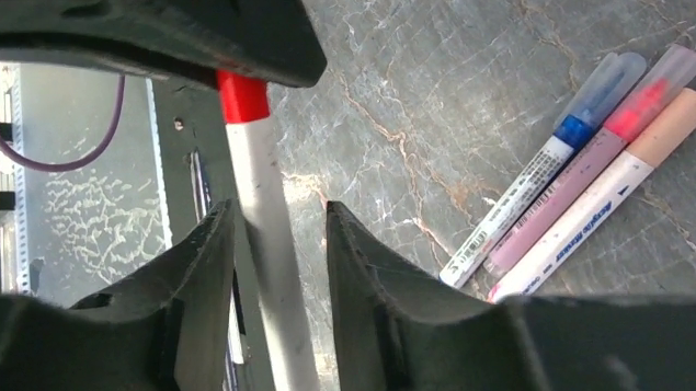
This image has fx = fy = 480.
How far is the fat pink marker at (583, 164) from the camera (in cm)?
19.5
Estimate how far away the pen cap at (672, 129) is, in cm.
17.8
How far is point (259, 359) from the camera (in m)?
0.334
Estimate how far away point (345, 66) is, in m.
0.298
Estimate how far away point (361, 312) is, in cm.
6.6
